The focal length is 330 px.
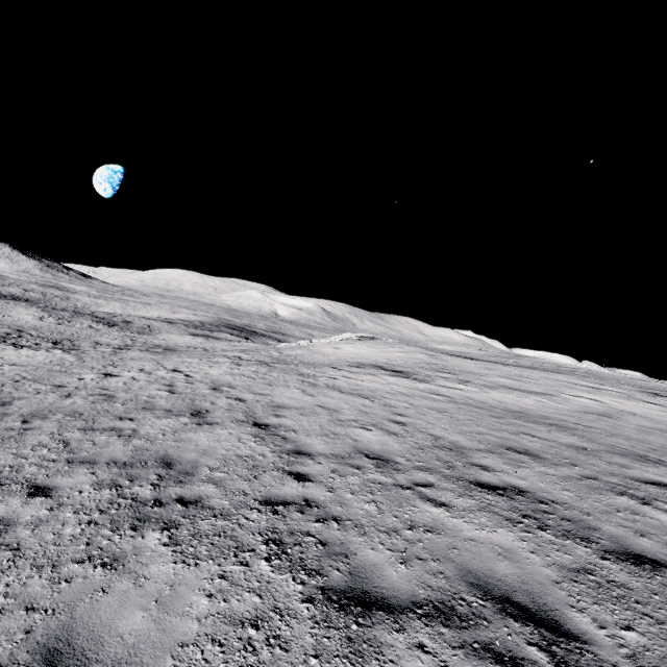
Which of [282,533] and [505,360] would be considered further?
[505,360]

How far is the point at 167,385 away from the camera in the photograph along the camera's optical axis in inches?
562

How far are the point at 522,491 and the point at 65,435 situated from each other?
32.9 ft

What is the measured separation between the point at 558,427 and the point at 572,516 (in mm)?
7343

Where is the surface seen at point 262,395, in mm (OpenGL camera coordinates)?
(-2801, -2433, -13086)

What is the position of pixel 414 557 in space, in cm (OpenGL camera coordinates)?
(103, -286, -427)

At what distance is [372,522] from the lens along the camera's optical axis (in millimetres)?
4984

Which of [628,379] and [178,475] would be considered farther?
[628,379]

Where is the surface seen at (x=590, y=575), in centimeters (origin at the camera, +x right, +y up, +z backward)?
(323, -305, -419)

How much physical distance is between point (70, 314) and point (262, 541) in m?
60.8

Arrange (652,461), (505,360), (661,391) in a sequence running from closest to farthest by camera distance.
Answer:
(652,461), (661,391), (505,360)

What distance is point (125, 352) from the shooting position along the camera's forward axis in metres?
27.2

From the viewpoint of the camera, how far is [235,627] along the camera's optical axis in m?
3.12

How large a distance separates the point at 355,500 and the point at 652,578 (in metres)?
3.95

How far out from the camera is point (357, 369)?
21.6 meters

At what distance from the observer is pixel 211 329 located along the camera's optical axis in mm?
66750

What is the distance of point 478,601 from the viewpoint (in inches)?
143

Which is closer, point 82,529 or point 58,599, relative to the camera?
point 58,599

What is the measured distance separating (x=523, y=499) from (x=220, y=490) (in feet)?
17.7

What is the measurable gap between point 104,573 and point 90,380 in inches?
542

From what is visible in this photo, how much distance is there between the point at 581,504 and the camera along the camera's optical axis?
20.0 ft

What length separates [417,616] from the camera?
338 centimetres

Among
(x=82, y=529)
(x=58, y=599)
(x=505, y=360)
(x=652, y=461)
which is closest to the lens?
(x=58, y=599)
